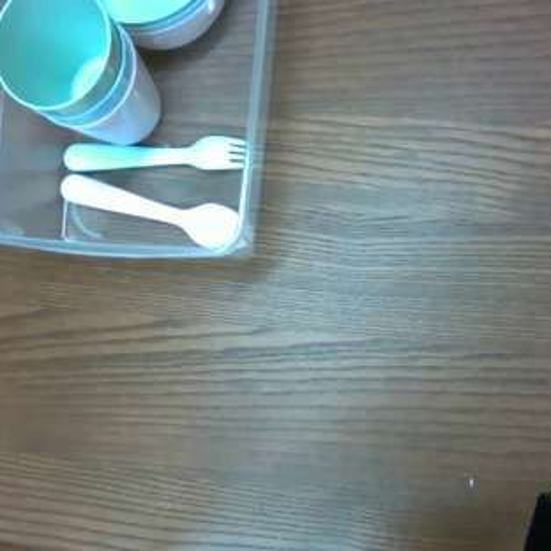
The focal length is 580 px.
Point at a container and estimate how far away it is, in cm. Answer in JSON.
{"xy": [211, 76], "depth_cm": 44.6}
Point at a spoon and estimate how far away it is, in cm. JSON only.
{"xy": [207, 221], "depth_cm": 42.6}
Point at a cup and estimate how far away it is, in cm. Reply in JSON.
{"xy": [69, 69], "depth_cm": 38.5}
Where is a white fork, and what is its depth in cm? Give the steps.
Position in the image: (214, 152)
Opposite edges: (64, 154), (246, 152)
Size in the image = √((246 − 64)² + (154 − 152)²) = 182 px
True size ≈ 14.6 cm
Depth = focal length × true size / size in the image = 580 × 14.6 / 182 = 46.5 cm
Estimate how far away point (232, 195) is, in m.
0.440
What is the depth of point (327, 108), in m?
0.429
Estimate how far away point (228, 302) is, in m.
0.437
